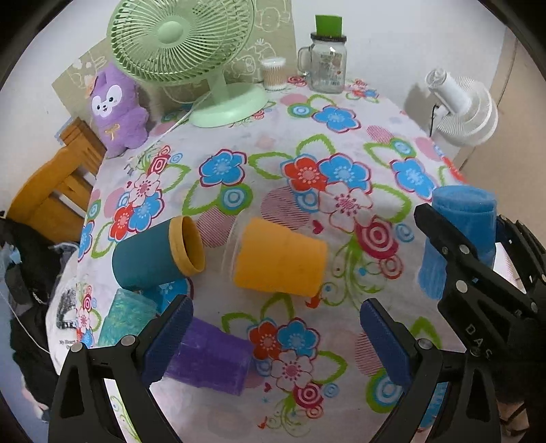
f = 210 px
[INFO] the yellow cup at (273, 259) aperture needed: 7.6 cm.
